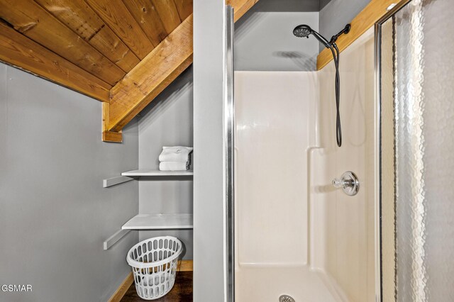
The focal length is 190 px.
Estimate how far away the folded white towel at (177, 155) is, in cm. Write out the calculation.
Edge pixels: (159, 153), (189, 153)
Real size: about 21.1 cm
Size in pixels = 189 - 159 = 30 px
Distance from the camera = focal length * real size / size in pixels = 190 * 21.1 / 30 = 133.6 cm
